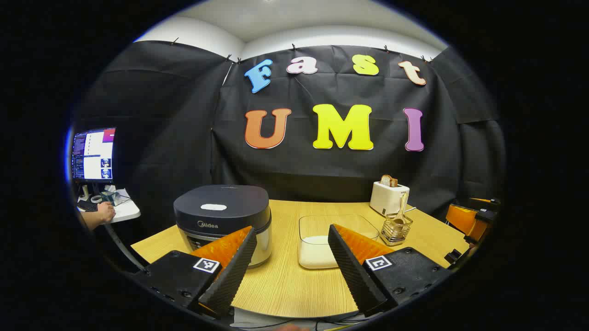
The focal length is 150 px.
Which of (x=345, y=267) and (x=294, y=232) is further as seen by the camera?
(x=294, y=232)

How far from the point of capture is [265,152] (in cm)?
85.6

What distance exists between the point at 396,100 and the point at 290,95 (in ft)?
2.152

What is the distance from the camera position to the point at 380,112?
0.646 metres

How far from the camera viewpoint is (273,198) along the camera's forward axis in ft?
2.860

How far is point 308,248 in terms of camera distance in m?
0.259

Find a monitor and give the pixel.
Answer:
[93, 154]

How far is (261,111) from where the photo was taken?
87.3 cm

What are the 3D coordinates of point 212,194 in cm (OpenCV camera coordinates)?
(-18.9, 7.4, 30.2)

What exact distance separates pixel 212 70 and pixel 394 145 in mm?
1403

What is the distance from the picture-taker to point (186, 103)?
69.9cm

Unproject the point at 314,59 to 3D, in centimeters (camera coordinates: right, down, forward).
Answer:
(14.8, -82.6, 73.7)

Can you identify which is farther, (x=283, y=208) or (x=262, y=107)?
(x=262, y=107)

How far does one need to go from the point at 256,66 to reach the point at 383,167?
1.203 meters

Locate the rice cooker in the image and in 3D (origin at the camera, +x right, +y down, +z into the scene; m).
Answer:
(222, 219), at (-0.111, 0.095, 0.198)

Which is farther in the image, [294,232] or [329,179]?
[329,179]

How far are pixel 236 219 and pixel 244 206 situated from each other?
49 millimetres

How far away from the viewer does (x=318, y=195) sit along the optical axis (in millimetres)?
803

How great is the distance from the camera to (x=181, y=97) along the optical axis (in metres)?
0.653
